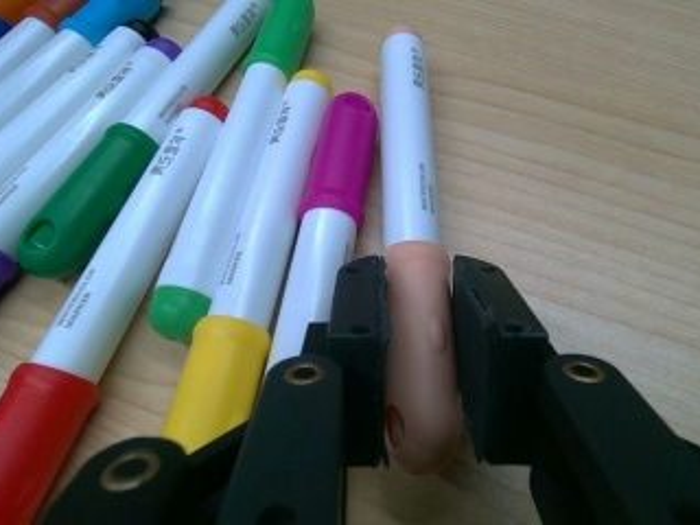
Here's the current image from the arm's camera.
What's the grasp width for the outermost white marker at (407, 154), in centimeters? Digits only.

1.2

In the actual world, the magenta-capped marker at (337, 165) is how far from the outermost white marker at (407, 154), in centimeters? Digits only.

2.6

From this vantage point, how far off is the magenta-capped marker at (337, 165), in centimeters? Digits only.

13.3

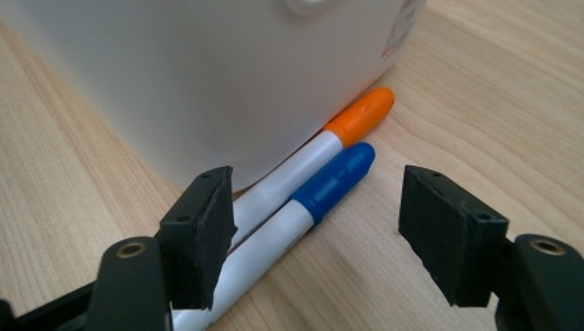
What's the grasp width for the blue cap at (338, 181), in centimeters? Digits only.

1.5

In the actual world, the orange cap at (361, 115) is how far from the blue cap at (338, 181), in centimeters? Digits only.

4.0

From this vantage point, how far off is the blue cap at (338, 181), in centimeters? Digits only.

13.2

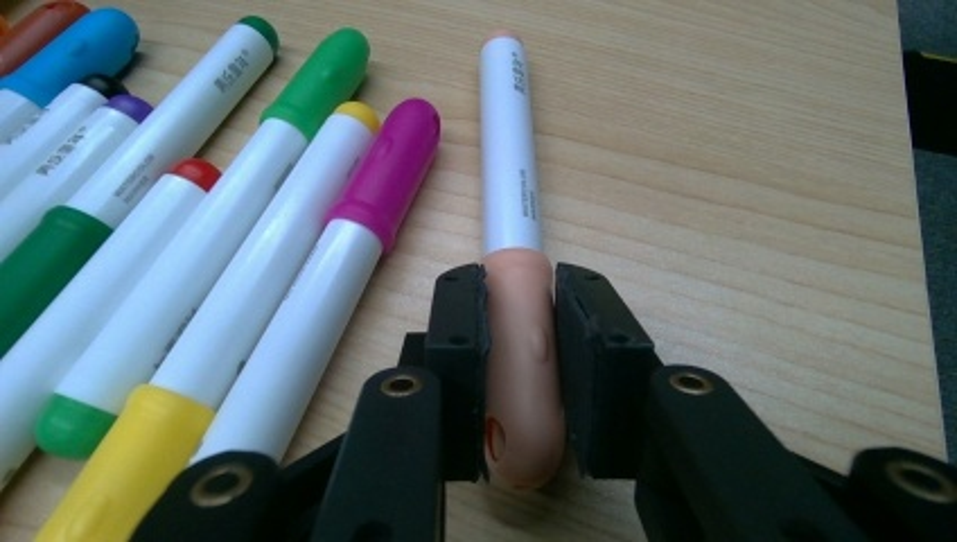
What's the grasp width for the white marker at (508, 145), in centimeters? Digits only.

1.3

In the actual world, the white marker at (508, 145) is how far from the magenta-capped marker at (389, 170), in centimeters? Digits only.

3.2

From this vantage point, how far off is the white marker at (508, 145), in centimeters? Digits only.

12.0

